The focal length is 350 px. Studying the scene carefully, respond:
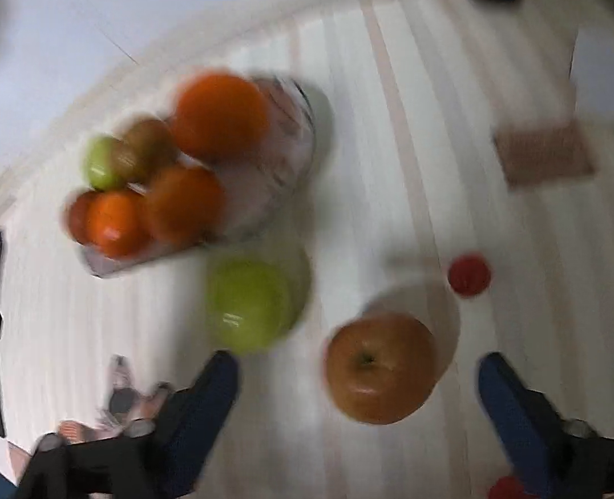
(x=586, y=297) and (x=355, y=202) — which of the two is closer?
(x=586, y=297)

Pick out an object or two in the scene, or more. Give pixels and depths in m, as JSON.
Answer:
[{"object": "blurry green fruit", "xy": [251, 305], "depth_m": 0.204}, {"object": "reddish apple", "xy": [380, 367], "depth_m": 0.158}, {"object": "striped cloth", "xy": [560, 273], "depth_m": 0.182}]

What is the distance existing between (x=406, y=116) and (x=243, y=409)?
9.89 inches

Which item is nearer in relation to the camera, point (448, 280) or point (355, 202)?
point (448, 280)

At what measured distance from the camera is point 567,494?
41 mm

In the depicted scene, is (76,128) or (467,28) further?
(76,128)

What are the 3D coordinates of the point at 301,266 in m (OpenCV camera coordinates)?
(-0.004, 0.012, 0.249)

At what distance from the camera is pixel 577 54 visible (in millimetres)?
186

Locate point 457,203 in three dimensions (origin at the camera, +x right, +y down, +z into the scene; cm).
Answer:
(10.0, -3.1, 21.9)

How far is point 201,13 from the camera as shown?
1.028 ft

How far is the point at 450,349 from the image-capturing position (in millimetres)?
197

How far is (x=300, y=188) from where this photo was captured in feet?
0.871

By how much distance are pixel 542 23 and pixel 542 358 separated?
303 mm

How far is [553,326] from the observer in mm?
176

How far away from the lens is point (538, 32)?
0.745 ft

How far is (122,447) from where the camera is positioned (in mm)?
67

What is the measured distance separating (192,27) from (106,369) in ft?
1.221

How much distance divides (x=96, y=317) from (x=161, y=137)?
0.196 metres
